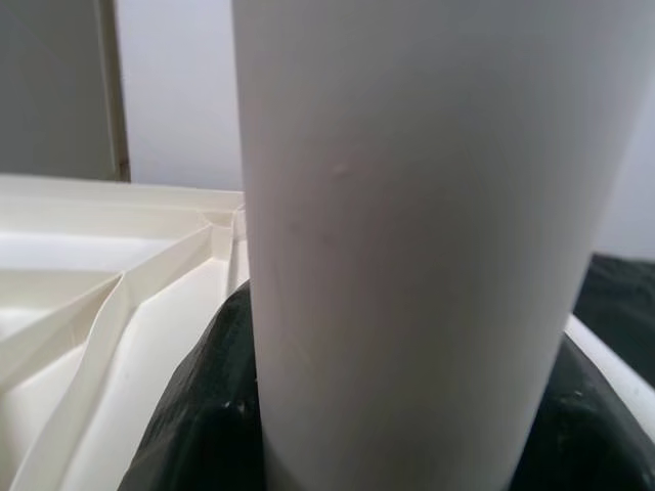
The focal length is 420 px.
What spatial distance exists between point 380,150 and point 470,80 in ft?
0.040

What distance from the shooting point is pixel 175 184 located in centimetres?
48.8

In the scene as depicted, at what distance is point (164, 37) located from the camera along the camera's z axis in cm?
43.2

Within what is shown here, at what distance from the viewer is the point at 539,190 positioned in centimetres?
5.1

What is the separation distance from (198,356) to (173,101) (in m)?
0.453

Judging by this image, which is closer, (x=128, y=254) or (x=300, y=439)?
(x=300, y=439)

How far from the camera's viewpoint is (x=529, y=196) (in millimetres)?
51

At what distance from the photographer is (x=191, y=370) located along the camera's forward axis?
61 mm

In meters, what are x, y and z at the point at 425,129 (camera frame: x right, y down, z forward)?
(0.011, -0.013, 0.047)

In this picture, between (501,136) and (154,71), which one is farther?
(154,71)

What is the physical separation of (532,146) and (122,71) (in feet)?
1.634

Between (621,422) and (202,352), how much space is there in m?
0.061

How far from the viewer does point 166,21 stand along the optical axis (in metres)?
0.426

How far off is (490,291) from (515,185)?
1.4 centimetres

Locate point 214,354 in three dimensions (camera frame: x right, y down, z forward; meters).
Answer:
(-0.017, 0.017, 0.062)

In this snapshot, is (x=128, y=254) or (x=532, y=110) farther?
(x=128, y=254)

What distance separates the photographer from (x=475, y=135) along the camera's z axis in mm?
47

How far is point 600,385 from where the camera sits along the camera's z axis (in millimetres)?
62

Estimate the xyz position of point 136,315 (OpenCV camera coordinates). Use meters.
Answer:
(-0.131, 0.052, 0.285)

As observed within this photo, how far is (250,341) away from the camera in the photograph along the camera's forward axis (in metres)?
0.064

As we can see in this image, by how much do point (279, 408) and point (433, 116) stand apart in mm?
42
